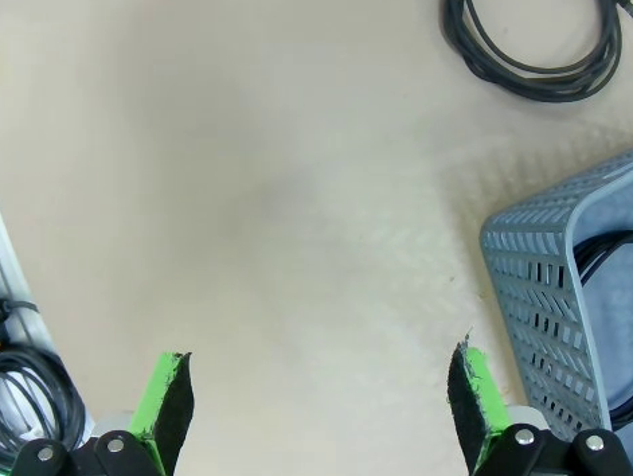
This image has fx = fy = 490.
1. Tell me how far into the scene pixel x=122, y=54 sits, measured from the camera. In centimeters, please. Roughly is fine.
30 centimeters
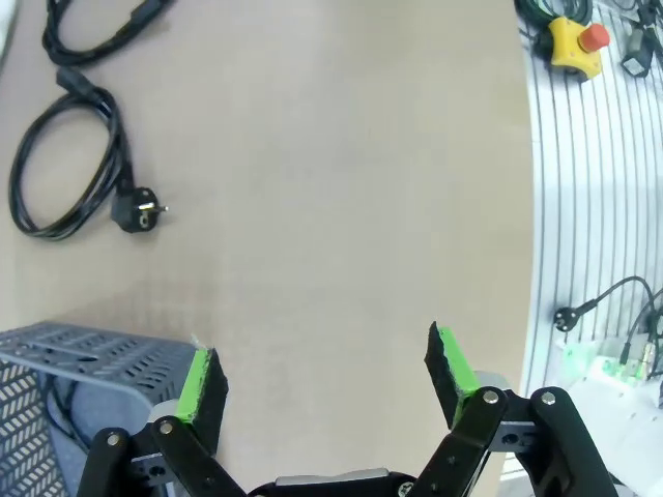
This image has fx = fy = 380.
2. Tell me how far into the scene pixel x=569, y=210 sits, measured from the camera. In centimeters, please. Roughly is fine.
47 centimeters
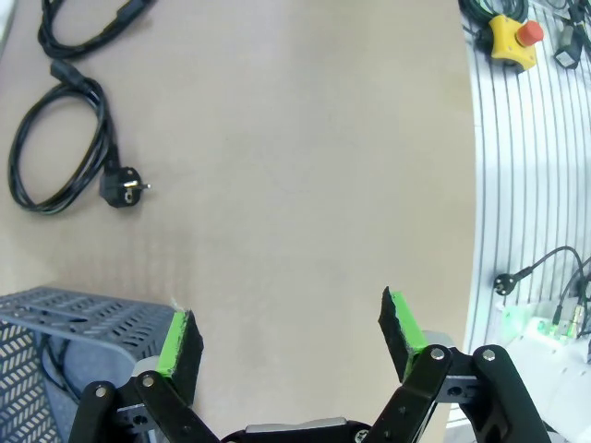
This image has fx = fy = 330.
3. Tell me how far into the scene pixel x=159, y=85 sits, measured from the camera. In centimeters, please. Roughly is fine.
30 centimeters
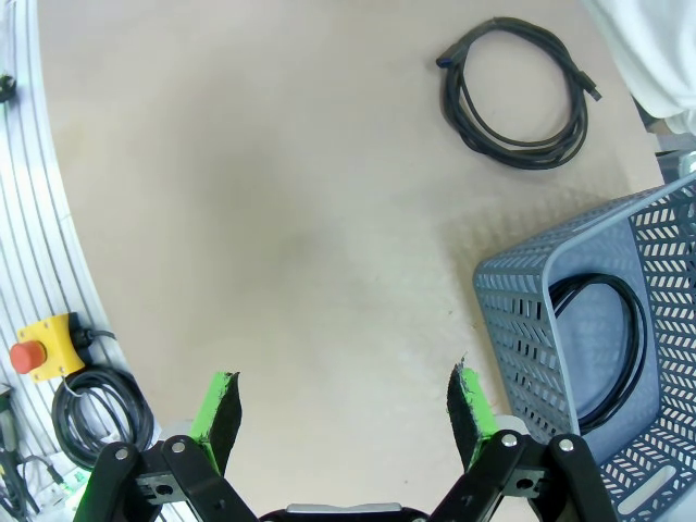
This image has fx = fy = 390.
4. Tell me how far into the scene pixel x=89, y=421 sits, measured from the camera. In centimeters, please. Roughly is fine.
43 centimeters
